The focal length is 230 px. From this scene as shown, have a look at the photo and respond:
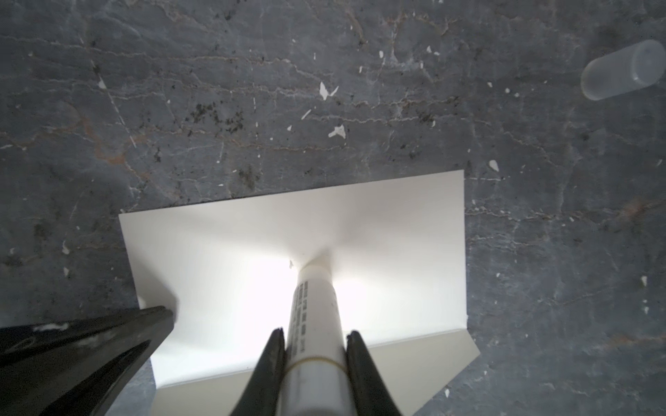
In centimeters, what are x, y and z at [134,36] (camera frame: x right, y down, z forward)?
(-10.4, -9.2, 13.2)

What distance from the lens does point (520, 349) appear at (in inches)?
7.07

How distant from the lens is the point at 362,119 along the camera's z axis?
149mm

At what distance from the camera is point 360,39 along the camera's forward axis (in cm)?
14.4

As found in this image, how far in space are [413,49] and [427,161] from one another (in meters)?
0.067

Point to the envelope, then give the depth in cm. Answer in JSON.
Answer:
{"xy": [235, 245], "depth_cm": 14.9}

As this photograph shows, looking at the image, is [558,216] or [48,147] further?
[558,216]

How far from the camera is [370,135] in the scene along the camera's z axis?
0.494 feet

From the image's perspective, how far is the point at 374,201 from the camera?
0.509 feet

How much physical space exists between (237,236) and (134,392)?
119 millimetres

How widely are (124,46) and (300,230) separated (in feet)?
0.463

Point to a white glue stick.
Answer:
[314, 299]

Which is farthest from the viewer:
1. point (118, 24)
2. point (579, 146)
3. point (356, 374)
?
point (579, 146)

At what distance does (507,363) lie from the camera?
180mm

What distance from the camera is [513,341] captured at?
0.585ft

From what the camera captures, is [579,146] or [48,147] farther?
[579,146]

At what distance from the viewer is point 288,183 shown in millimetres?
149

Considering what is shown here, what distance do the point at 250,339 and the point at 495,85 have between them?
228mm

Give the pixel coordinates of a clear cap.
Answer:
(623, 70)

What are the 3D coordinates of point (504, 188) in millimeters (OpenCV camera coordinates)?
(131, -13, 164)
